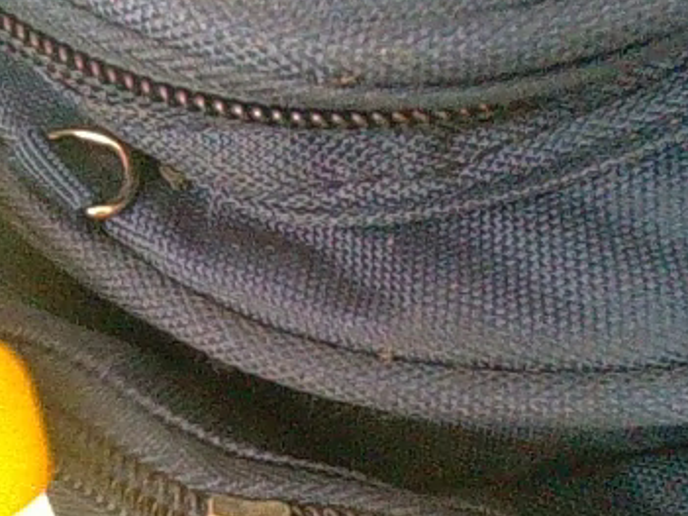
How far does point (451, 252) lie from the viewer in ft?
0.33

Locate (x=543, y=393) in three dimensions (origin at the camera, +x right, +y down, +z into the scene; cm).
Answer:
(2.5, 1.7, 10.0)

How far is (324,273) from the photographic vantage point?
10.4 cm

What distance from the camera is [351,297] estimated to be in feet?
0.34

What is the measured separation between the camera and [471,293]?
100mm

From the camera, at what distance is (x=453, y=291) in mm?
101

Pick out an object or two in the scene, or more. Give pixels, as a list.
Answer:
- bag (424, 132)

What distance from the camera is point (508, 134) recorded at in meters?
0.10

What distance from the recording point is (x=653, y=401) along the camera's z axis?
9.9cm

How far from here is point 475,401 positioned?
10.1 centimetres
